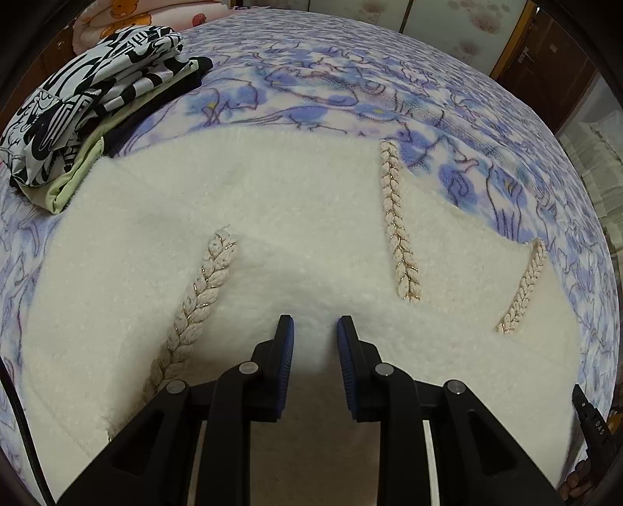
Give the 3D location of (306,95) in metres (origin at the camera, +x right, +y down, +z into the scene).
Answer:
(-0.004, -0.181, 0.213)

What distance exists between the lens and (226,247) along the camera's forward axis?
0.396 feet

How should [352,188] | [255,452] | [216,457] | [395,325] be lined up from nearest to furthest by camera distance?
1. [216,457]
2. [255,452]
3. [395,325]
4. [352,188]

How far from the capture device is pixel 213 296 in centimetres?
11.1

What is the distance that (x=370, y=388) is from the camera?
7.1 cm

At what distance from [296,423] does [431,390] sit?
0.061 metres

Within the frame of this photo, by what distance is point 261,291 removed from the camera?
0.115 meters

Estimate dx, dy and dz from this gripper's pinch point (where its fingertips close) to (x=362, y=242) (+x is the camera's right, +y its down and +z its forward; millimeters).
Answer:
(30, -47, 5)

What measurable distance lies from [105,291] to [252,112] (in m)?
0.200

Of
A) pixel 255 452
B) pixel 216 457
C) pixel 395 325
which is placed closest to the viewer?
pixel 216 457

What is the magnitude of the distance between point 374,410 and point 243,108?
260 mm

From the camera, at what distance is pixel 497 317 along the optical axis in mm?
125

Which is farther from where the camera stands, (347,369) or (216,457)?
(347,369)

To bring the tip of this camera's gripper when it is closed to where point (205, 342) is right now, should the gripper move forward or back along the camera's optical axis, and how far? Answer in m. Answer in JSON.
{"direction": "back", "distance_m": 0.028}

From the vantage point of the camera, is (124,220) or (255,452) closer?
(255,452)

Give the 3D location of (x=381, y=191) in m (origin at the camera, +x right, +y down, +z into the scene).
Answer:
(0.049, -0.049, 0.154)

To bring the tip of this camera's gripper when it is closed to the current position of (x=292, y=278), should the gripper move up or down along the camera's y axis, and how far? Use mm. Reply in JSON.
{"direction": "up", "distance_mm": 27}

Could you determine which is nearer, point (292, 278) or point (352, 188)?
point (292, 278)

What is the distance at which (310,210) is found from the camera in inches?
5.54

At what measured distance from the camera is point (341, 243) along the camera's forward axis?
0.438ft

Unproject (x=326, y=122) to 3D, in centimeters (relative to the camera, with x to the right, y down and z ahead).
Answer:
(1.4, -12.8, 19.1)

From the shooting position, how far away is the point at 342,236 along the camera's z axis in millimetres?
136

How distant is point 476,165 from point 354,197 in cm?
16.5

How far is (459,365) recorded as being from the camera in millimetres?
107

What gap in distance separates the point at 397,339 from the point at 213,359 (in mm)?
90

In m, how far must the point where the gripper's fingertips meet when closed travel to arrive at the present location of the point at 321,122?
0.174

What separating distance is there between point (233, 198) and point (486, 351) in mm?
185
